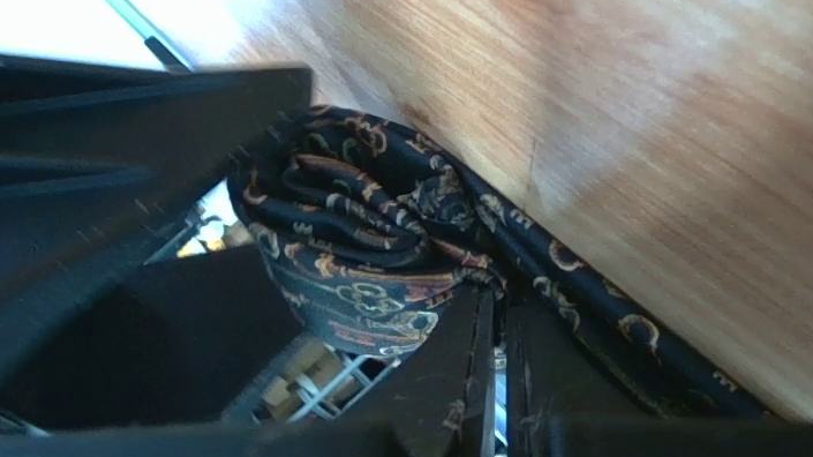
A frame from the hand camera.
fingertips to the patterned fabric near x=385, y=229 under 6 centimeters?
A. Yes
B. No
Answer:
A
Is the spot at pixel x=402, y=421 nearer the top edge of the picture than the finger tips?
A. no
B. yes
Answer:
A
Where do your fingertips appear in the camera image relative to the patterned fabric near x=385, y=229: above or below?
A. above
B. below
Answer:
B
